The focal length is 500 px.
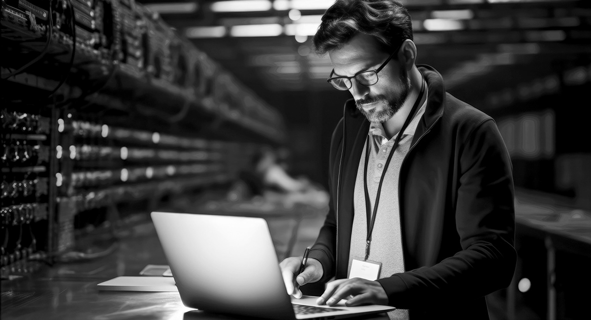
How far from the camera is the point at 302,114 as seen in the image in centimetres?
1213

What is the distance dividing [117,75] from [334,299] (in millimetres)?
1866

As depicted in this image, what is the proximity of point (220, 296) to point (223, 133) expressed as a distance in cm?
610

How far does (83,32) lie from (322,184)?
847cm

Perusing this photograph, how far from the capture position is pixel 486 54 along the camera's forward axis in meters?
8.21

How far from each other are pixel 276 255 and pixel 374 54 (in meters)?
0.70

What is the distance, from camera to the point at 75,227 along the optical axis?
279 cm

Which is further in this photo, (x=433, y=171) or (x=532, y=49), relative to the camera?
(x=532, y=49)

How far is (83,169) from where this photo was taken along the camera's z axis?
2902 mm

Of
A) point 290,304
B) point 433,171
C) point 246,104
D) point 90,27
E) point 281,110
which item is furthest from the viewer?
point 281,110

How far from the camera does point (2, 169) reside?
204cm

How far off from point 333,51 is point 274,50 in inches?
241

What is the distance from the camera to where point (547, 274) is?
11.8 feet

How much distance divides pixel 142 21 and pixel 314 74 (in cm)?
750

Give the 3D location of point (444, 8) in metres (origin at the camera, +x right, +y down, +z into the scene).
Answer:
(1.63, -1.66, 5.43)

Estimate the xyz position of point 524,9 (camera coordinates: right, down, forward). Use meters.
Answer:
(2.59, -1.71, 5.62)

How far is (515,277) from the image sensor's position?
406 centimetres

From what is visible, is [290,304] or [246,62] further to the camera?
[246,62]

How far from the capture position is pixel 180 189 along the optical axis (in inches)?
203

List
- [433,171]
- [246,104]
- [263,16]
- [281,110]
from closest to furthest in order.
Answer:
[433,171]
[263,16]
[246,104]
[281,110]

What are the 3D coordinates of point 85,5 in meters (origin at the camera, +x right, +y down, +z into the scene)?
(-0.90, -0.66, 2.13)

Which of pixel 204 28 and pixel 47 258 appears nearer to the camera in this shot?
pixel 47 258

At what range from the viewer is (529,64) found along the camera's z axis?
29.4ft
